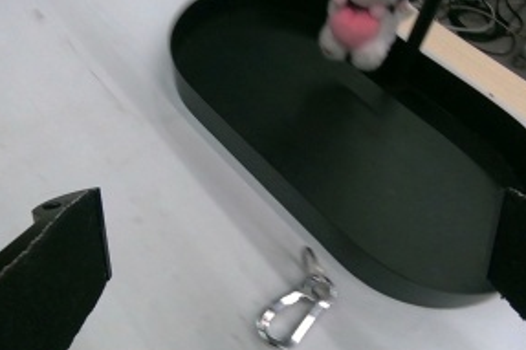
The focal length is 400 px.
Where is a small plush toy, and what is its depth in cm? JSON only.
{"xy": [371, 8], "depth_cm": 23.5}
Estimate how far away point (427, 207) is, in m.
0.258
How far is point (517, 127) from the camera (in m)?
0.264
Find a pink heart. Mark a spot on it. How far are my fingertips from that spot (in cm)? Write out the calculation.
Where the fingertips would meet: pixel (284, 209), depth ~ 11.2 cm
Pink heart: pixel (354, 26), depth ~ 24.4 cm
Ahead = object depth - fingertip depth = 24.4 - 11.2 = 13.2 cm
Right of the fingertips ~ 5.4 cm
Down from the fingertips ~ -10.5 cm
Straight-line distance = sqrt(ahead**2 + right**2 + down**2) = sqrt(13.2**2 + 5.4**2 + (-10.5)**2) = 17.7 cm
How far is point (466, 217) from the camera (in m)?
0.256
